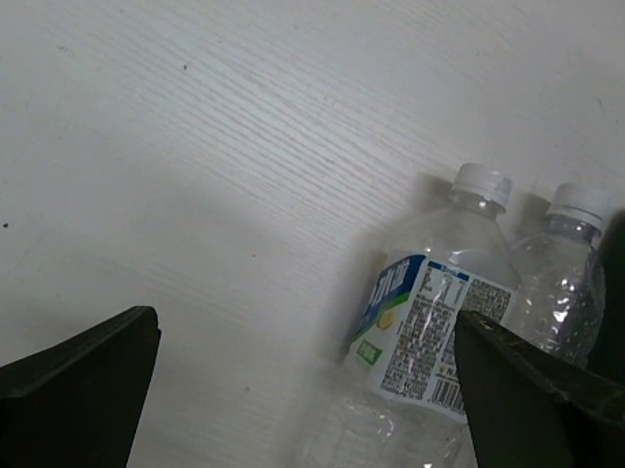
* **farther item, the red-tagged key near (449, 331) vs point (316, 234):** Not in frame
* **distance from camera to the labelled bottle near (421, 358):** 25.3 centimetres
